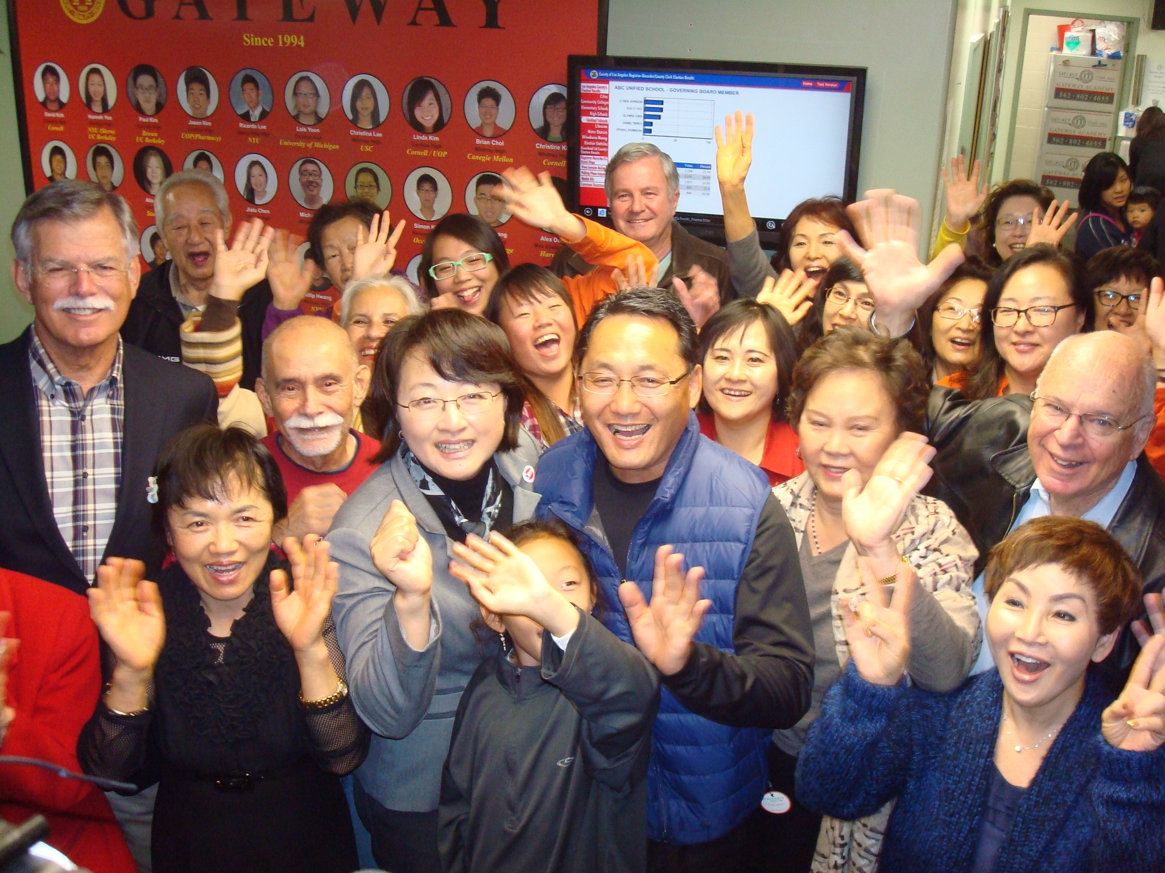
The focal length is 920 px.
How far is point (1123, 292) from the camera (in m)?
3.10
